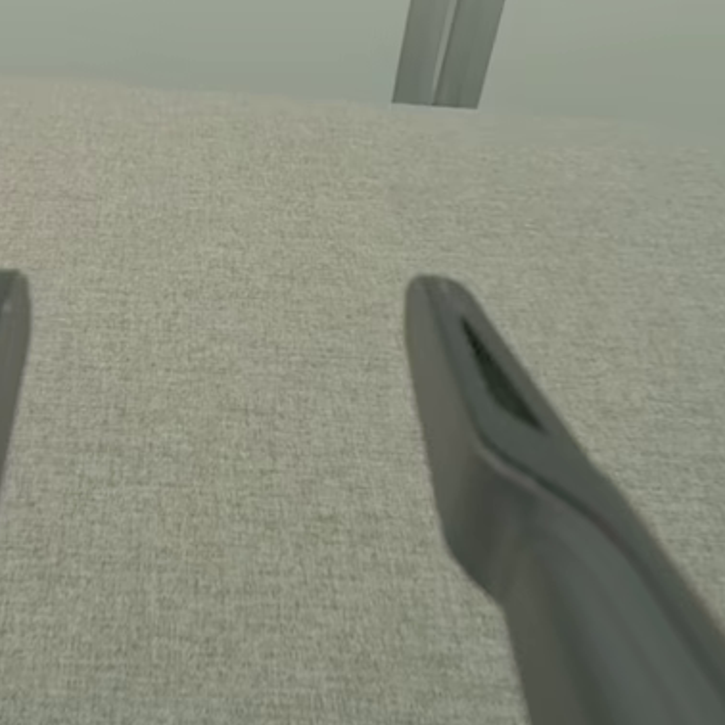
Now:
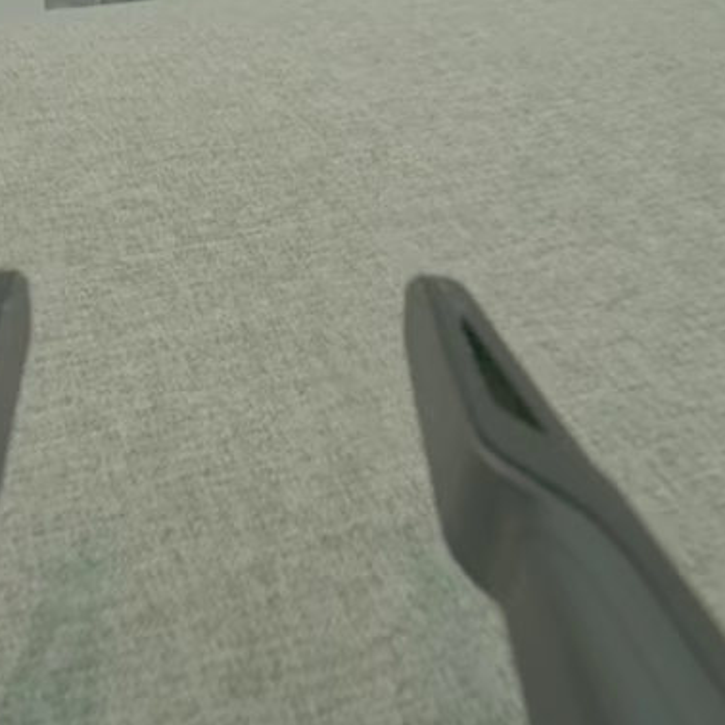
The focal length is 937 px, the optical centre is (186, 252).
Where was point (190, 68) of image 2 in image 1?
[524, 152]
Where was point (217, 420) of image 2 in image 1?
[527, 299]
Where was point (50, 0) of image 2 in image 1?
[394, 100]
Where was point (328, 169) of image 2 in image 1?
[600, 216]
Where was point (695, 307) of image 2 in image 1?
out of view
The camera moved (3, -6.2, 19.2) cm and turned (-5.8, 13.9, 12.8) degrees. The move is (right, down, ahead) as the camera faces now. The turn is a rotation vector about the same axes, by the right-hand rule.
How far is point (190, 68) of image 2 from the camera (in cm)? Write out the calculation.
In image 1: (524, 152)
Lens distortion: small
Without the rotation = (524, 152) rotated by (5.8, -13.9, -12.8) degrees = (250, 17)
Parallax in x = 250 - 190 = 60 px
Pixels from centre = 250 - 186 = 64 px
Depth = (focal length * move right - pixels from centre * move ahead) / parallax = (937 * 3 - 64 * 19.2) / 60 = (2811 - 1228.8) / 60 = 1582.2 / 60 = 26.4 cm
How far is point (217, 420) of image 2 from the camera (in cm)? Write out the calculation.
In image 1: (527, 299)
Lens distortion: small
Without the rotation = (527, 299) rotated by (5.8, -13.9, -12.8) degrees = (280, 156)
Parallax in y = 156 - 420 = -264 px
Pixels from centre = 156 - 252 = -96 px
Depth = (focal length * move down - pixels from centre * move ahead) / parallax = (937 * (-6.2) - (-96) * 19.2) / (-264) = (-5809.4 - (-1843.2)) / (-264) = -3966.2 / (-264) = 15.0 cm
